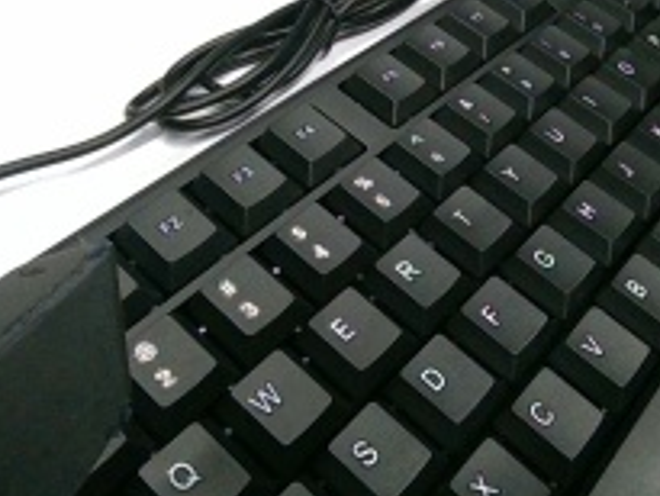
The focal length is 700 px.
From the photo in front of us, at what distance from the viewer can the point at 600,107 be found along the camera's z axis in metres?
0.172

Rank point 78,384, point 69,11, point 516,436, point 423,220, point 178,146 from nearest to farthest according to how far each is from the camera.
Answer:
point 78,384, point 516,436, point 423,220, point 178,146, point 69,11

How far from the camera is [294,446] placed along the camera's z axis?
0.392ft

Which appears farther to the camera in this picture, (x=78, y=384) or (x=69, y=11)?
(x=69, y=11)

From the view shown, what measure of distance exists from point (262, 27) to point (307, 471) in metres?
0.127

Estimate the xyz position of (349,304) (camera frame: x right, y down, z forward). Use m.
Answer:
(0.004, 0.011, 0.135)

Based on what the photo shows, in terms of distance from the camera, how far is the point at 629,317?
5.55 inches

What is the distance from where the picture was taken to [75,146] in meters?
0.167

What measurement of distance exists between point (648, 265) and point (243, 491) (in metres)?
0.095

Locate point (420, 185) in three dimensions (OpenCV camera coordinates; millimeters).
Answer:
(21, -14, 158)

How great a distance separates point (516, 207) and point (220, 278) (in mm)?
67

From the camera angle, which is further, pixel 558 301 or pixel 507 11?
pixel 507 11

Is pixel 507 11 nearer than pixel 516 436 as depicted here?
No

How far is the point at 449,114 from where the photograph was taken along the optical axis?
16.8cm

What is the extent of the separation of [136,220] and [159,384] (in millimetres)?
35

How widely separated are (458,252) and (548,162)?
0.122 feet

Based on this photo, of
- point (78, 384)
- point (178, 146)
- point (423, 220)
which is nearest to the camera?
point (78, 384)

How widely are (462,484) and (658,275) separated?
0.213 ft

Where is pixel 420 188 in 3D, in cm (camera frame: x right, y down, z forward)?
(2.1, -1.4, 15.8)

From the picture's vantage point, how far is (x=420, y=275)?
14.0cm

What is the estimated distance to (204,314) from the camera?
13.4 cm

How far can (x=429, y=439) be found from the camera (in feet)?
0.409

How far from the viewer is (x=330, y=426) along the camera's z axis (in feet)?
0.407
